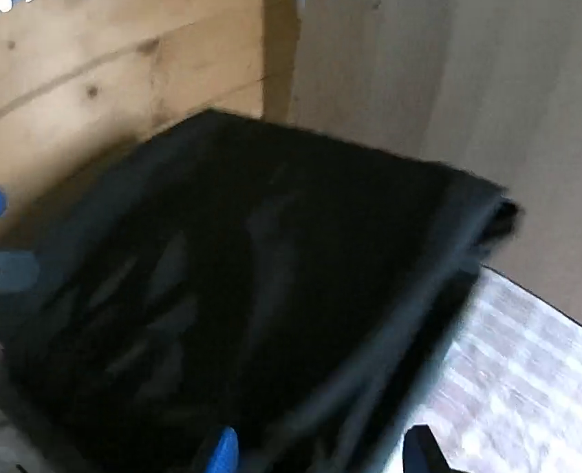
Hey, which is nearer the camera, the point at [28, 462] or the point at [127, 65]?
It's the point at [28, 462].
how far away is the point at [181, 7] from the camera in this shot
Its depth is about 38.8 cm.
how far is it the point at [127, 65] to the point at [541, 173]
Somewhere around 39.0 cm.
For the log: distance between the point at [403, 82] and the point at [181, 7]?
Just about 23.7 cm.
the depth at the point at [102, 118]?
Its depth is about 37.9 cm.
